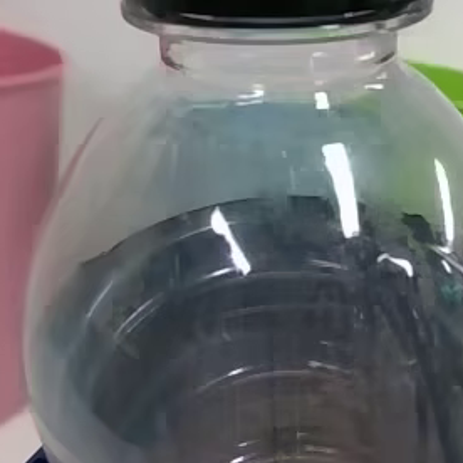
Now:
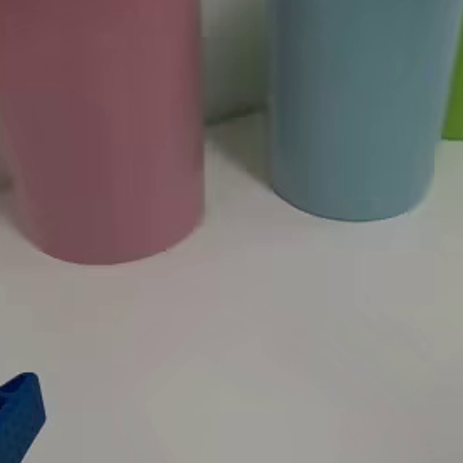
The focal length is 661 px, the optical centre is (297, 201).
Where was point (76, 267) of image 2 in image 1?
out of view
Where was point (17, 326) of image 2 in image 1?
out of view
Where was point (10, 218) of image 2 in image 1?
out of view
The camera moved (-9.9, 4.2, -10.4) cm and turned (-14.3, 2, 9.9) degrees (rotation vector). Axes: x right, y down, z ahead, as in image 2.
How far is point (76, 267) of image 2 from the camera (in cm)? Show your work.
Match in image 1: out of view, so can't triangulate
Estimated depth ≈ 49.7 cm
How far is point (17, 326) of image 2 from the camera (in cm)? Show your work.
Match in image 1: out of view, so can't triangulate
Estimated depth ≈ 44.9 cm
